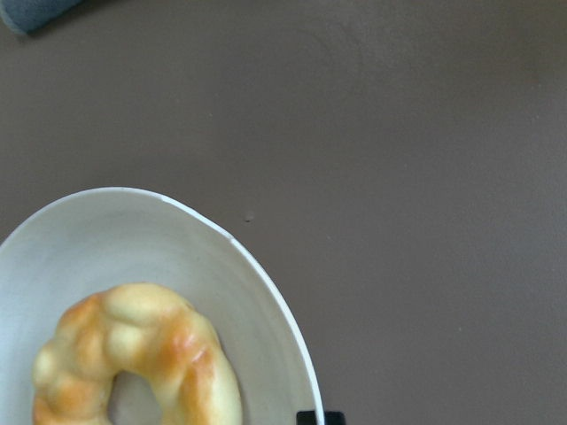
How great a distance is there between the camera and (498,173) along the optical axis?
0.644 feet

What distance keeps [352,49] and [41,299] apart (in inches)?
8.14

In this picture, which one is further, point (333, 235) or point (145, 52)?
point (145, 52)

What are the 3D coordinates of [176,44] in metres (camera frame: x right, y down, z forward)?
(-0.063, -0.097, 0.240)

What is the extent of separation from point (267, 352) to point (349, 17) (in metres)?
0.175

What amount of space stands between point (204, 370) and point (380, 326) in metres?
0.089

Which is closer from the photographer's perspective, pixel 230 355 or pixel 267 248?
pixel 230 355

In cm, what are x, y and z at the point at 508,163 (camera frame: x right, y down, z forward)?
(10.7, -2.3, 19.6)

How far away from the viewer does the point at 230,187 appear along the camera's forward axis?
226mm

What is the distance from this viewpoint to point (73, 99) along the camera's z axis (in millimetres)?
253

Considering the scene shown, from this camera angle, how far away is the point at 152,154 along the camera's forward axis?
0.238 meters

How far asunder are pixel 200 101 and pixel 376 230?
12.2 cm

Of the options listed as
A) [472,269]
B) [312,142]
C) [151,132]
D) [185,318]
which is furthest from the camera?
[151,132]

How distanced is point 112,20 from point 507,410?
30.2cm

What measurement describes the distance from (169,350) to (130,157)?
123 mm

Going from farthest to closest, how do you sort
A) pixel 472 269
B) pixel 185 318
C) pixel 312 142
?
pixel 312 142 > pixel 472 269 > pixel 185 318

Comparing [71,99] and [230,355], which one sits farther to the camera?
[71,99]

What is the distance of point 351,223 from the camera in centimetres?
21.0

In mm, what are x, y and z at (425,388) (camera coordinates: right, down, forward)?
(68, 85, 197)

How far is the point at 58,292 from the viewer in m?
0.208

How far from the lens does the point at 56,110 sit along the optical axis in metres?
0.256

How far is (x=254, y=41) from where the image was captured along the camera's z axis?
0.229 meters

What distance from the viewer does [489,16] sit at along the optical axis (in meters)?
0.202
